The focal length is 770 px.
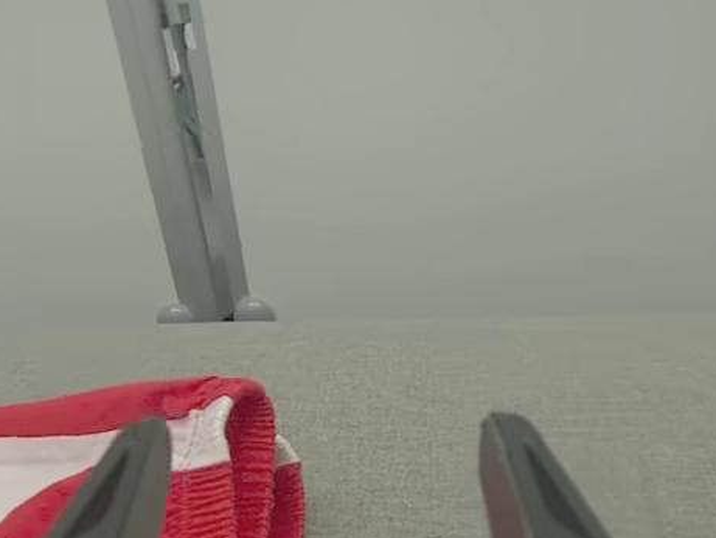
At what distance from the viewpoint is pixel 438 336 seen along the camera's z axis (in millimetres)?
395

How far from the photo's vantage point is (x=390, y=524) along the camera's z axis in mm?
254

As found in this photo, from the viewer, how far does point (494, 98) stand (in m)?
0.629

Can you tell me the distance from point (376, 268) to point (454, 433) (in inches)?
16.16

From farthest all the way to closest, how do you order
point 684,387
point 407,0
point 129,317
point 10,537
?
1. point 129,317
2. point 407,0
3. point 684,387
4. point 10,537

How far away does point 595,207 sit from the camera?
65.4 centimetres

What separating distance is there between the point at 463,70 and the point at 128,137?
0.950ft

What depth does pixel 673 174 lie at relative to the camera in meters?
0.631

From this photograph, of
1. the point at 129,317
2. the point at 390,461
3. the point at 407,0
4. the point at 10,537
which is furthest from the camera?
the point at 129,317

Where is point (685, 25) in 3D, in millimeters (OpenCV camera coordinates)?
(233, -172, 587)

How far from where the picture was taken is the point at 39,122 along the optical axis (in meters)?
0.681

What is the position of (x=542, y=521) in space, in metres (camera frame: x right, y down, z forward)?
(0.021, 0.028, 0.084)

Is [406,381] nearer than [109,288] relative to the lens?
Yes

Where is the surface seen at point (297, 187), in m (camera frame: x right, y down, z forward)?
(-0.055, -0.070, 0.688)

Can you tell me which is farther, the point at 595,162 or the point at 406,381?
the point at 595,162

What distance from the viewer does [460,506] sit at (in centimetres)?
26.2

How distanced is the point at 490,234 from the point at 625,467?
41.1cm

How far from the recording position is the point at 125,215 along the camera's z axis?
711mm

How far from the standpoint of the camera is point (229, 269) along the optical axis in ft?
2.412

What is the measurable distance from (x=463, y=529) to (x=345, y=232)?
46.5 cm

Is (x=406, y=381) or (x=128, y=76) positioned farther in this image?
(x=128, y=76)

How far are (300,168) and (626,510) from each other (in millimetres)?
476

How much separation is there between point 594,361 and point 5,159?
0.570m
